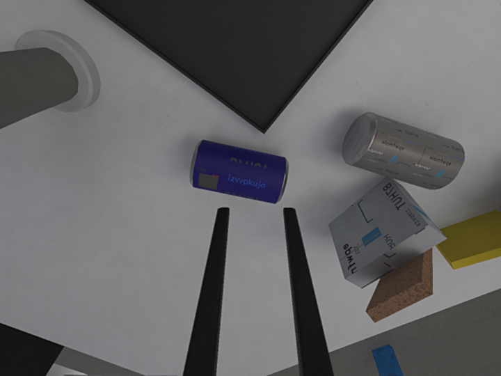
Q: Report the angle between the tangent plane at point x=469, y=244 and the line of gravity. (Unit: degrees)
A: 0
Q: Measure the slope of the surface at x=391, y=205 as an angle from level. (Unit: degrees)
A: 90
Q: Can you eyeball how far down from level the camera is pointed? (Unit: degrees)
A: 56
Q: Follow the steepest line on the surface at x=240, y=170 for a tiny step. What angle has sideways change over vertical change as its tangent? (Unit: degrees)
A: 56
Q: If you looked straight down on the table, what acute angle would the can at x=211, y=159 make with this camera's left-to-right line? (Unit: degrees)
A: 12
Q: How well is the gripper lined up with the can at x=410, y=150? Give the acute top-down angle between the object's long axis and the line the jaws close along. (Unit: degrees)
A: 17
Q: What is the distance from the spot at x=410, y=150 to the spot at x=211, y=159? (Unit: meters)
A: 0.229
